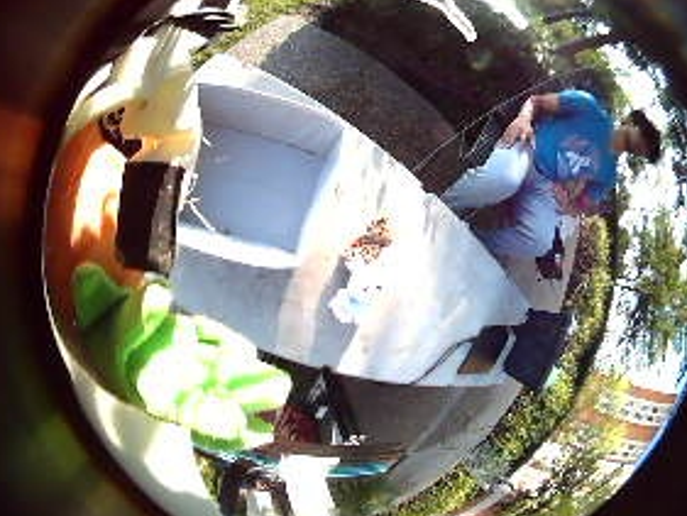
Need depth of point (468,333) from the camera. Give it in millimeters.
600
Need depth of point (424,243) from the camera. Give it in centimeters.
49.4
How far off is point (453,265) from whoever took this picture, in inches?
21.0
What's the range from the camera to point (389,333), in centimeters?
50.7
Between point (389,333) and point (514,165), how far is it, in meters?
0.830
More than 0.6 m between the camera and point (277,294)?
no
